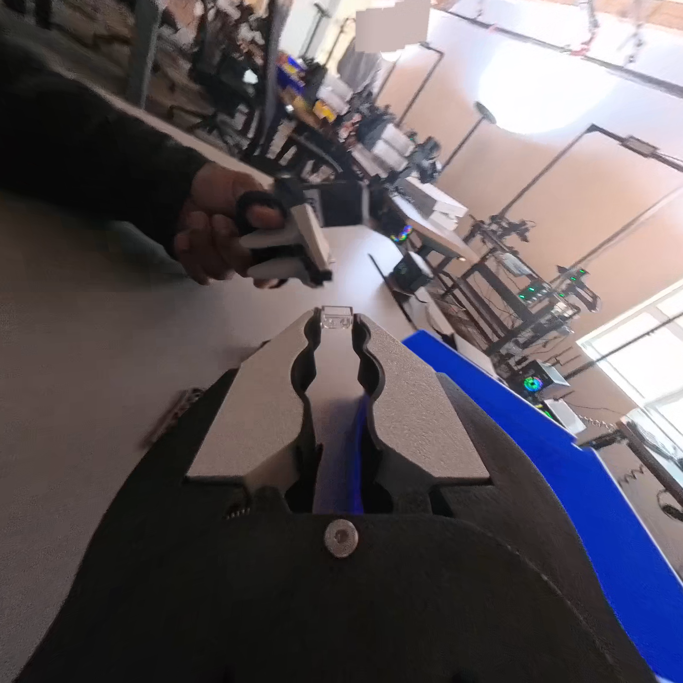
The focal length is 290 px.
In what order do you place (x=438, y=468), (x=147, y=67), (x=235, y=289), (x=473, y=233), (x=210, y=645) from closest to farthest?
(x=210, y=645) → (x=438, y=468) → (x=235, y=289) → (x=147, y=67) → (x=473, y=233)

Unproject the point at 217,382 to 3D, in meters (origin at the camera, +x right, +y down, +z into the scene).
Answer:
(-0.039, 0.013, 0.089)

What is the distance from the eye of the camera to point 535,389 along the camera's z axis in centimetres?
243.1

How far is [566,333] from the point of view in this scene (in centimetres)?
257.9

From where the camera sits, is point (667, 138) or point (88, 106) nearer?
point (88, 106)

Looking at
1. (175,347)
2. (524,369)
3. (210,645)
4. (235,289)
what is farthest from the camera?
(524,369)

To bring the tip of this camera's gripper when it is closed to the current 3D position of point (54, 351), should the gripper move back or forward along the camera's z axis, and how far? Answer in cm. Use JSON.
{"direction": "forward", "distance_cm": 3.1}

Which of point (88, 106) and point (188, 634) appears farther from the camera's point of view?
point (88, 106)

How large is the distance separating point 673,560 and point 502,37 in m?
5.94

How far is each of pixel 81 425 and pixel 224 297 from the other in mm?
169

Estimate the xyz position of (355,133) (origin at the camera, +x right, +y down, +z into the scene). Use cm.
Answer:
(5.6, -82.6, 114.1)

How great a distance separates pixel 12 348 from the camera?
173 millimetres

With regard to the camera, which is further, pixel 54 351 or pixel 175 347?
pixel 175 347

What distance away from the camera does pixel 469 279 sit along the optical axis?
3.69 meters

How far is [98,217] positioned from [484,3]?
612.5 cm

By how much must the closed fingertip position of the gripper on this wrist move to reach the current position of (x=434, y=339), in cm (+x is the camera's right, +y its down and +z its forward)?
(9.5, 1.3, 13.8)

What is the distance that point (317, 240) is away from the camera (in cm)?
20.0

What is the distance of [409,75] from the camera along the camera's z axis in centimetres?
419.8

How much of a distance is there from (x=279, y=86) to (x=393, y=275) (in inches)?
96.33

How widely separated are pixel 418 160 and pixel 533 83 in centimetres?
367.4

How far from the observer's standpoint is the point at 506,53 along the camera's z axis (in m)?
3.63

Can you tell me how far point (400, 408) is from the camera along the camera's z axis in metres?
0.08

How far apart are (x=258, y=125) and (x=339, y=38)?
18.154 ft

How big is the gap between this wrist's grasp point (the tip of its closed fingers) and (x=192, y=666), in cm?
13.0

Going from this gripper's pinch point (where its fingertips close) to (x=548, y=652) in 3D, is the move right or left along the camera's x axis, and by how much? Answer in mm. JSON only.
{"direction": "right", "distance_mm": 30}

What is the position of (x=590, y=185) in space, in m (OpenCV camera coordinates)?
(2.564, -1.611, 2.953)

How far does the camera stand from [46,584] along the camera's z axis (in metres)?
0.13
